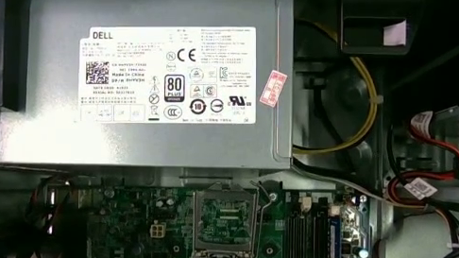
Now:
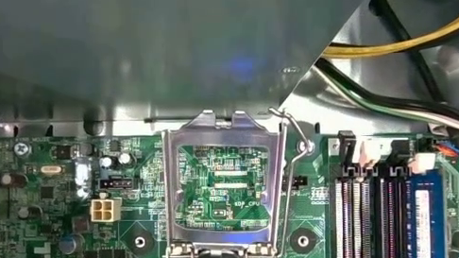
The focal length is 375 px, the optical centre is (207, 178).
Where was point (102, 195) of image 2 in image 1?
[155, 221]
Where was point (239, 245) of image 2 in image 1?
[233, 252]
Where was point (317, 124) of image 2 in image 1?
[281, 182]
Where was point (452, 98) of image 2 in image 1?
[361, 169]
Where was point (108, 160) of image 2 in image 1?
[160, 202]
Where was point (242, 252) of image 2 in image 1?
[234, 256]
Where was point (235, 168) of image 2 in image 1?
[232, 208]
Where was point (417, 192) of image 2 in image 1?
[331, 226]
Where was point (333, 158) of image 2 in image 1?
[288, 203]
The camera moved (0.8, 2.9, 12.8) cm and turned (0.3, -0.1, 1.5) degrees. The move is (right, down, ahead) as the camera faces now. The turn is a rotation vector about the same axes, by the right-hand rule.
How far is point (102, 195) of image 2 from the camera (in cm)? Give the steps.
Same point in image 1: (155, 221)
Lens distortion: small
Without the rotation = (155, 221) rotated by (-0.3, 0.1, -1.5) degrees = (157, 224)
Parallax in x = 157 − 102 = 55 px
Pixels from centre = 157 − 207 = -50 px
Depth = (focal length × move right − pixels from centre × move ahead) ÷ parallax = (375 × 0.8 − (-50) × 12.8) ÷ 55 = (300 − (-640)) ÷ 55 = 940 ÷ 55 = 17.1 cm
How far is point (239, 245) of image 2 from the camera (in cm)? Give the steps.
Same point in image 1: (233, 252)
Lens distortion: small
Without the rotation = (233, 252) rotated by (-0.3, 0.1, -1.5) degrees = (236, 253)
Parallax in y = 253 − 245 = 8 px, too small to triangulate
Depth by eye ≈ 16.9 cm
